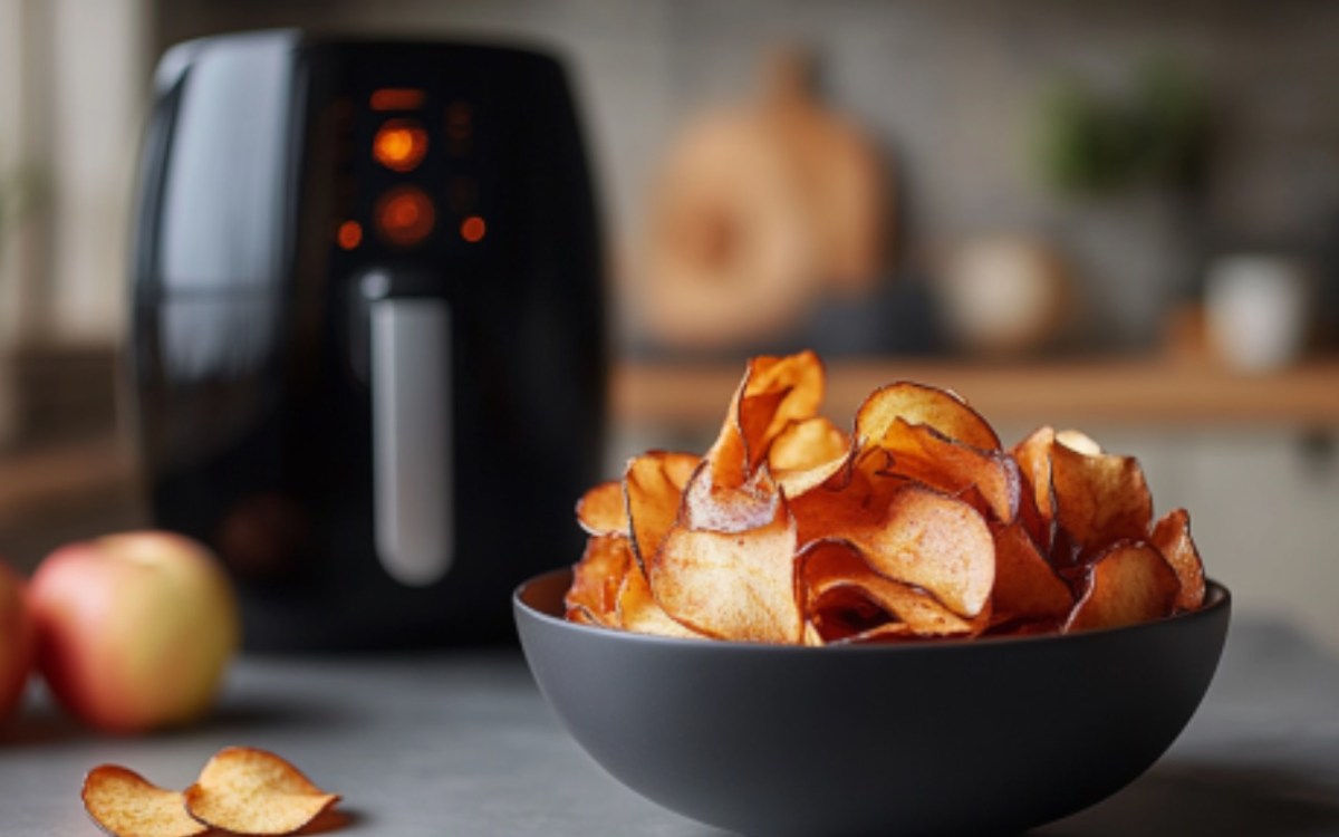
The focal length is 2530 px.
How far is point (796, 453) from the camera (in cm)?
84.9
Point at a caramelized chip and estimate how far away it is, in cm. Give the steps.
Position in the image: (909, 536)
Opposite edges: (805, 496), (992, 574)
Size in pixels = sqrt((992 - 805)**2 + (574 - 496)**2) = 203 px
Actual size ~ 6.0 cm
Distance = focal length * actual size / size in pixels = 2530 * 6.0 / 203 = 74.8 cm
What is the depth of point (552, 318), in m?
1.17
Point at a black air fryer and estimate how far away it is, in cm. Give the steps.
Position in the image: (366, 330)
Opposite edges: (344, 41), (393, 642)
Size in pixels = sqrt((393 - 344)**2 + (642 - 41)**2) = 603 px
Actual size ~ 27.1 cm
Distance = focal length * actual size / size in pixels = 2530 * 27.1 / 603 = 113.7 cm
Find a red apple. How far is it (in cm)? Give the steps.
Position in the image: (134, 628)
Opposite edges: (29, 585), (225, 665)
Size in pixels = sqrt((225 - 29)**2 + (665 - 585)**2) = 212 px
Actual size ~ 8.3 cm
Distance = focal length * actual size / size in pixels = 2530 * 8.3 / 212 = 99.1 cm
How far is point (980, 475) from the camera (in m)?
0.77
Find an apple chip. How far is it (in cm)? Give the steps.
Position in the image: (868, 598)
Opposite edges: (796, 574), (979, 632)
Size in pixels = sqrt((979 - 796)**2 + (632 - 574)**2) = 192 px
Actual size ~ 5.7 cm
Distance = focal length * actual size / size in pixels = 2530 * 5.7 / 192 = 75.1 cm
